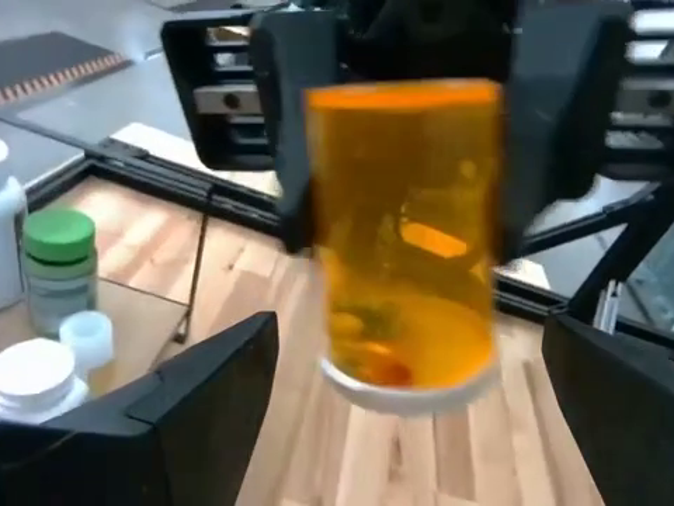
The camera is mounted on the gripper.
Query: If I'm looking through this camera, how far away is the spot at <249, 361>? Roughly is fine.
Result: 9 cm
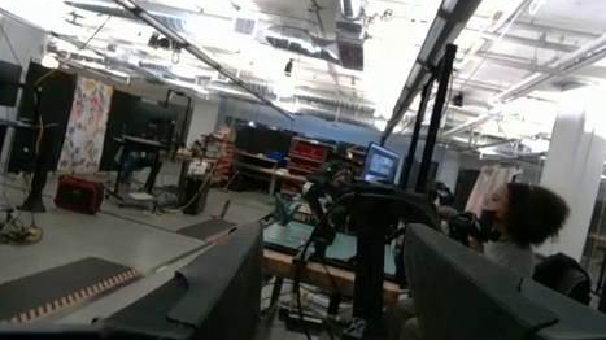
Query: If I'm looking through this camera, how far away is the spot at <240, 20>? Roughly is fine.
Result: 527 cm
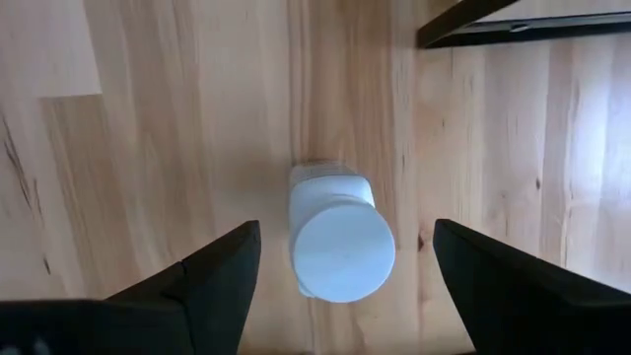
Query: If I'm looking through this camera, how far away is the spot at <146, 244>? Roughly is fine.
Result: 19 cm
